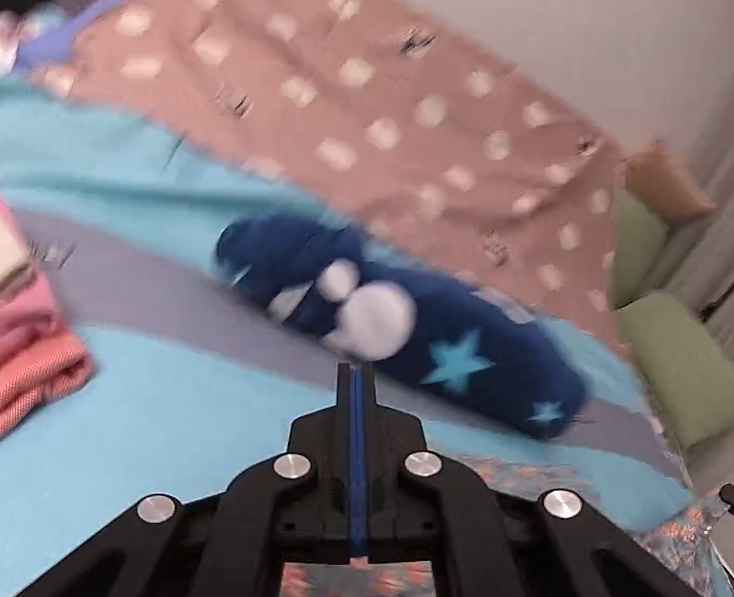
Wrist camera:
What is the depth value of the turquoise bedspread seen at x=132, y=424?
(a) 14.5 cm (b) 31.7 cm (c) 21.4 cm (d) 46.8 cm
(c)

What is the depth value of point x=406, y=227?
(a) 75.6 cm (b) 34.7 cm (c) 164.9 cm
(a)

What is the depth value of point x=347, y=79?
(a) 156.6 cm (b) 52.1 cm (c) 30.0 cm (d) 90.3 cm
(d)

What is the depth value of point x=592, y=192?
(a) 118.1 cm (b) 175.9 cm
(a)

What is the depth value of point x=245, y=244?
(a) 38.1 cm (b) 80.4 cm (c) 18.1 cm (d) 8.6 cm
(a)

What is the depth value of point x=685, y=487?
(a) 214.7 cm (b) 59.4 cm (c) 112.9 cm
(b)

